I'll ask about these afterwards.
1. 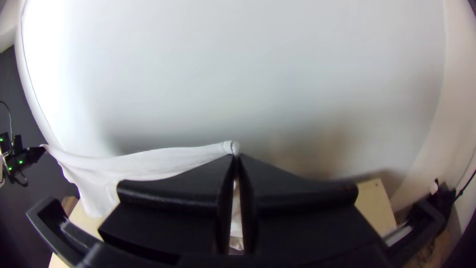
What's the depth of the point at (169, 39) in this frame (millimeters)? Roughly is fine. Its depth is about 269 mm.
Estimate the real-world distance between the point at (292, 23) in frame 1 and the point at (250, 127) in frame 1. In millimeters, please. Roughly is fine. I get 216 mm.
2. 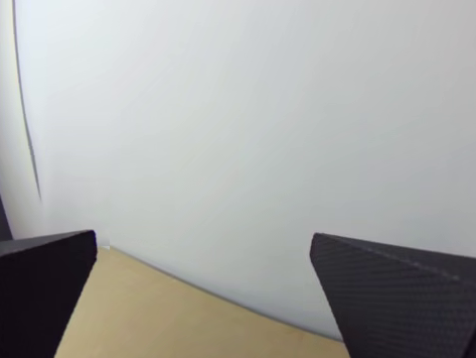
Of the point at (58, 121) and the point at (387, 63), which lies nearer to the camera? The point at (387, 63) is nearer the lens.
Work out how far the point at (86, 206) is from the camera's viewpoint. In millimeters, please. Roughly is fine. 928 mm.
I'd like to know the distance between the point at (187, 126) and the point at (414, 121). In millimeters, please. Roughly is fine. Roughly 393 mm in a straight line.
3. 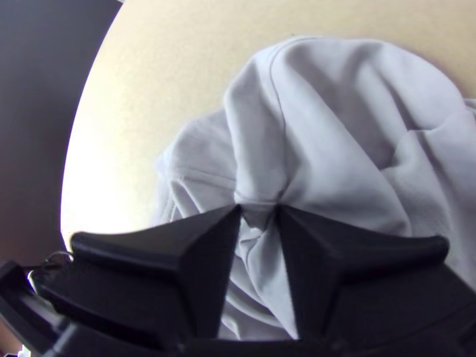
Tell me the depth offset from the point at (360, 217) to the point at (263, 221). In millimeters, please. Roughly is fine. About 23 mm further away.
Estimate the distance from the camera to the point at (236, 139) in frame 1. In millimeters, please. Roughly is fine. About 371 mm from the camera.
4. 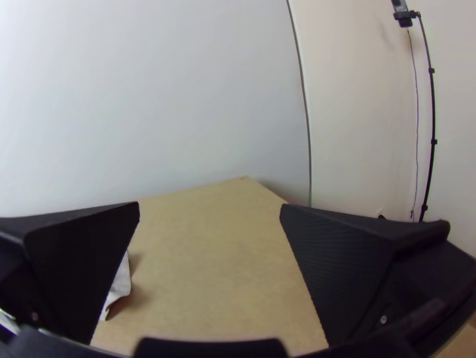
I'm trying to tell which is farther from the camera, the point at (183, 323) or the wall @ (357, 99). Probably the wall @ (357, 99).
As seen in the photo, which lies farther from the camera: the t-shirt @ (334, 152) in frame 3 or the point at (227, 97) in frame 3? Farther: the point at (227, 97) in frame 3
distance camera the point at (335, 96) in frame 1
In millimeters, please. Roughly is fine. Depth: 289 mm.
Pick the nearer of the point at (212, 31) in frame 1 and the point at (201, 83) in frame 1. The point at (212, 31) in frame 1, by the look of it.
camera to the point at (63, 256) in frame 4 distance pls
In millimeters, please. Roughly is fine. Maybe 49 mm.
